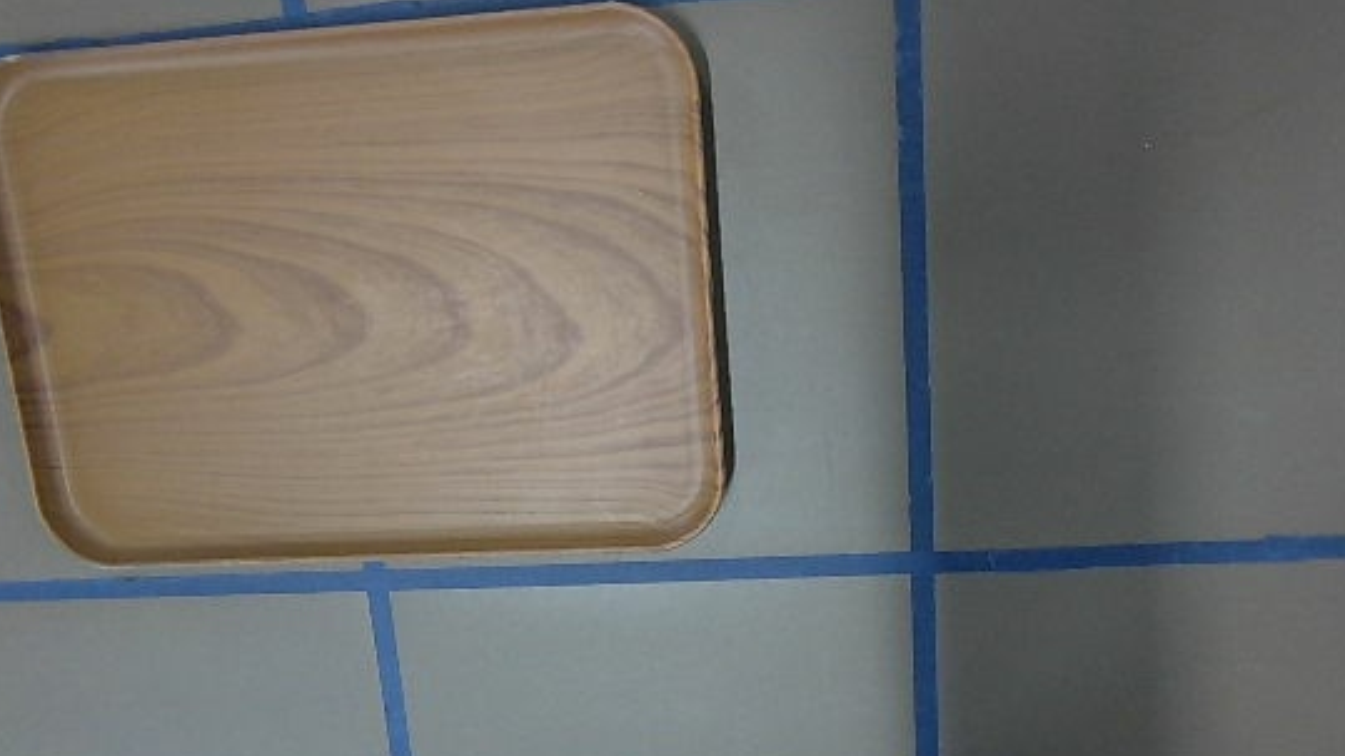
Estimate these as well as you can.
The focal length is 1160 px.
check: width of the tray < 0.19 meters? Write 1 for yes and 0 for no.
0
